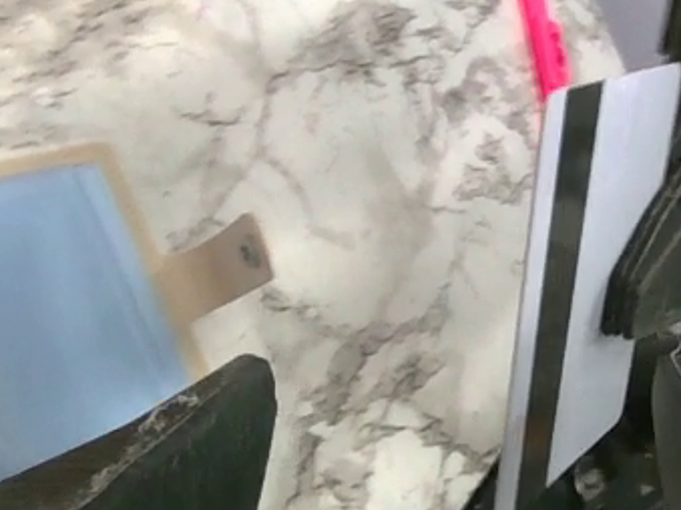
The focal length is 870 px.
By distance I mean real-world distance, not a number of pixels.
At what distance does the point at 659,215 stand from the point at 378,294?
0.211m

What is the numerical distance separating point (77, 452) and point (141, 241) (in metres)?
0.186

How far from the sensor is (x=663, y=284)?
0.557 feet

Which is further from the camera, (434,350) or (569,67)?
(569,67)

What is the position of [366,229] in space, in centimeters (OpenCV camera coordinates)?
(1.3, -1.1, 38.1)

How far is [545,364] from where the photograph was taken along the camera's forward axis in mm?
156

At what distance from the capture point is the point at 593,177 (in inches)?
5.95

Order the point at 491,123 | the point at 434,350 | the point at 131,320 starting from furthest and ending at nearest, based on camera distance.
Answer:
the point at 491,123
the point at 434,350
the point at 131,320

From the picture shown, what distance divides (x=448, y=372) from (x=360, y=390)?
0.062 m

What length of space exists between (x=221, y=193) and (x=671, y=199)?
18.8 centimetres

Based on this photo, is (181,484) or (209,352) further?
(209,352)

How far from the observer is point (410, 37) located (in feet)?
1.482

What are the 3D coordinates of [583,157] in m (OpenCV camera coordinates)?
(0.042, -0.017, 0.146)

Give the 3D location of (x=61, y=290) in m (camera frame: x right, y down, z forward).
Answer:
(-0.076, 0.010, 0.263)

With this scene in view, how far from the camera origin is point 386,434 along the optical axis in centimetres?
35.3

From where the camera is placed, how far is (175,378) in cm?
27.9

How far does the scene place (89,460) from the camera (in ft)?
0.333

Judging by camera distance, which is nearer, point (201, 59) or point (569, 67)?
point (201, 59)

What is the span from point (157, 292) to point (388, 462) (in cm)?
12.4

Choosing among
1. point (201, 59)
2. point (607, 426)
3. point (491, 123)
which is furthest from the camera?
point (491, 123)

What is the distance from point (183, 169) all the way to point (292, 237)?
0.169 ft

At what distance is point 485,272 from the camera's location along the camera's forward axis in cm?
44.4

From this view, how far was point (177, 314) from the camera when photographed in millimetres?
289
